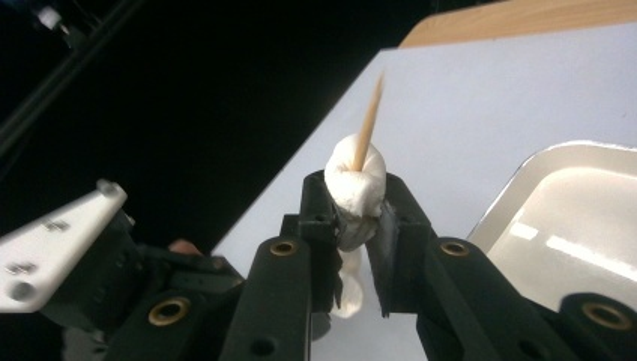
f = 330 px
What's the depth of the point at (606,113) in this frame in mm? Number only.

228

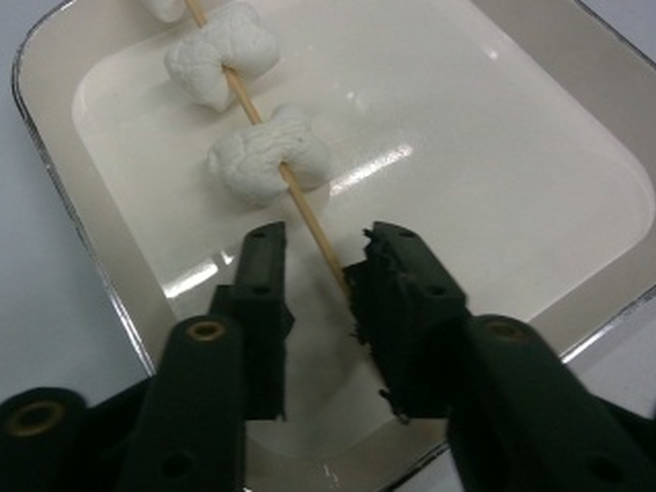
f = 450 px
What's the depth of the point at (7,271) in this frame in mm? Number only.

112

